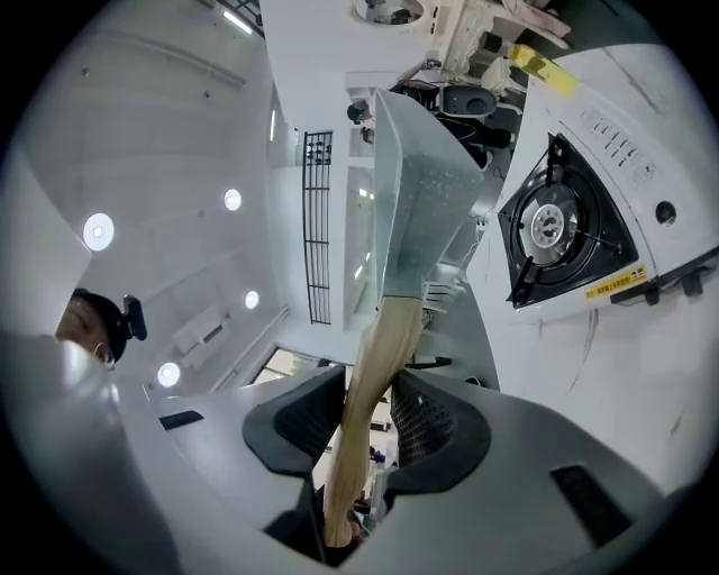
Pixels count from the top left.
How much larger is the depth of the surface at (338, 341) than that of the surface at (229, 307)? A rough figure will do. by 127 centimetres
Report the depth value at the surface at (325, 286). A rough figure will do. Approximately 532 centimetres.
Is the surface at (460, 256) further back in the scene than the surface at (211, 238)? No.
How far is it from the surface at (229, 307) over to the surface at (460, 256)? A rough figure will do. About 570 centimetres.
